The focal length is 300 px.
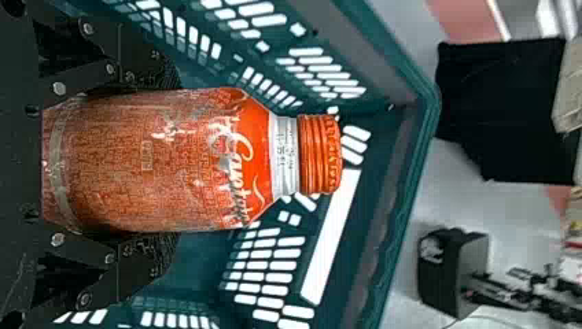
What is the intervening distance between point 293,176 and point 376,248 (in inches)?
5.98

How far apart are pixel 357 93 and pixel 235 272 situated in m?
0.274

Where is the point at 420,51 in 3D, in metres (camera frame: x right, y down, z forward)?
(1.040, -0.901, 2.373)

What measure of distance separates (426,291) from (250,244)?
2.201 metres

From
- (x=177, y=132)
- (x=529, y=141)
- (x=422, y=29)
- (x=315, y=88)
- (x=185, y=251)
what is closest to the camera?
(x=177, y=132)

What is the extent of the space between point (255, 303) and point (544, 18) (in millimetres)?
5542

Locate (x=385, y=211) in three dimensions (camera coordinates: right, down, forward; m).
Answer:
(0.082, 0.042, 0.259)

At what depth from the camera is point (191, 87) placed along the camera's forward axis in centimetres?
37.3

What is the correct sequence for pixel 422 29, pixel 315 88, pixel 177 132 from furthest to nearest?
pixel 422 29 → pixel 315 88 → pixel 177 132

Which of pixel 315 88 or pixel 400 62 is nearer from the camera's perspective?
pixel 400 62

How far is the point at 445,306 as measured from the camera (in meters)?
2.052

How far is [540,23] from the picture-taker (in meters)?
3.991

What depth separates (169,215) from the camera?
0.428 ft

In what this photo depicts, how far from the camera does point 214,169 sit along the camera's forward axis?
0.396 feet

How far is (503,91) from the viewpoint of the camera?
2029 mm

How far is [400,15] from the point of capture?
217.8 centimetres

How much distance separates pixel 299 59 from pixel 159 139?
187 millimetres

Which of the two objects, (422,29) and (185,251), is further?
(422,29)

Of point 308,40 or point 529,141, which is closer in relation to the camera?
point 308,40

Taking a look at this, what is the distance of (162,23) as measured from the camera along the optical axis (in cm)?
29.9

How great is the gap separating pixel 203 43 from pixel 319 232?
0.769ft

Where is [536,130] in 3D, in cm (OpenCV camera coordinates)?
(159.1, -21.1, 191.1)

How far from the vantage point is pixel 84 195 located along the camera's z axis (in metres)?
0.128
